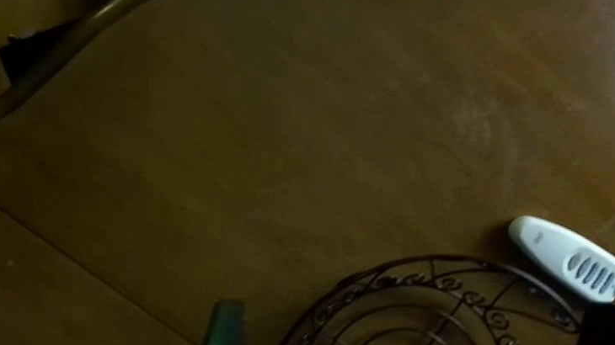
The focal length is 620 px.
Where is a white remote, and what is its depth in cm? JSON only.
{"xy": [578, 262], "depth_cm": 59.5}
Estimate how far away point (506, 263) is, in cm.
60.9
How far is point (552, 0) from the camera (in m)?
0.566
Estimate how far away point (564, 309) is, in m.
0.607
